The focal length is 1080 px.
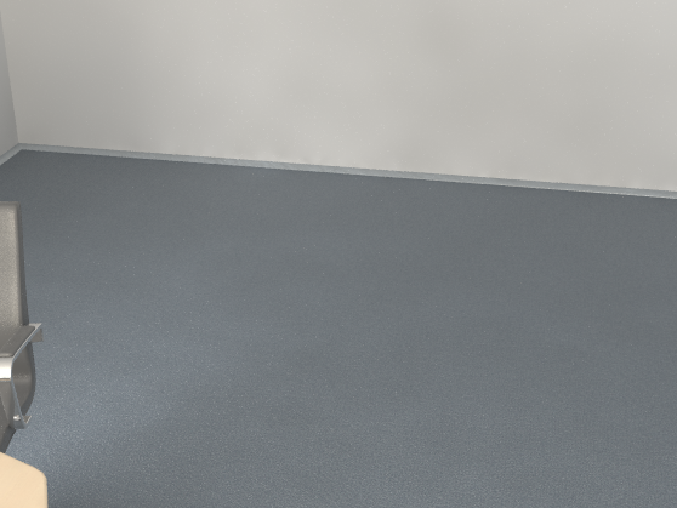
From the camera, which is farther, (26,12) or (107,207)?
(26,12)

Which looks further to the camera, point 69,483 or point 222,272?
point 222,272

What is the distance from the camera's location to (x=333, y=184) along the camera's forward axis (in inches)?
239

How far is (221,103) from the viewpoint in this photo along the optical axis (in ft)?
20.4

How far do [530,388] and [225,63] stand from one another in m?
2.87

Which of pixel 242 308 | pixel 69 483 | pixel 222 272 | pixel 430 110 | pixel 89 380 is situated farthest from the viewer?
pixel 430 110

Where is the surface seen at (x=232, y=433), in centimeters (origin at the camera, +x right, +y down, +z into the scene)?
(-39, 66, 391)

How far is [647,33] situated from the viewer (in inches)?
220

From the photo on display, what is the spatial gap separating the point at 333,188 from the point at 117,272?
1.46 m

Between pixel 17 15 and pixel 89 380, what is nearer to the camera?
pixel 89 380

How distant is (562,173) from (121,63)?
8.50 ft

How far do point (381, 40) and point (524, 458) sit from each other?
285 centimetres

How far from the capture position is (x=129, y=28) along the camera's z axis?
614 cm

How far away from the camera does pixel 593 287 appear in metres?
4.95

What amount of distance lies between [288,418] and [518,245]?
6.10 ft

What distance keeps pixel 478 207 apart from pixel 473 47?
86cm

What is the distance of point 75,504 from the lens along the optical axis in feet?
11.6

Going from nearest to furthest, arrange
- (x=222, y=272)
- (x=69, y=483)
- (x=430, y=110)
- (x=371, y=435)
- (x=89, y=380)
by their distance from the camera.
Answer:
(x=69, y=483) < (x=371, y=435) < (x=89, y=380) < (x=222, y=272) < (x=430, y=110)

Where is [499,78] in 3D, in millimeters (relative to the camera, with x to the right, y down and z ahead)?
(866, -947, 5841)

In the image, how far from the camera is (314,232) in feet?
18.0

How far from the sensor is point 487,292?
16.1 ft

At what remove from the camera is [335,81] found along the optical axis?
19.8 ft

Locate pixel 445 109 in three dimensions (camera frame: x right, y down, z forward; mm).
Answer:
(592, -796, 5973)
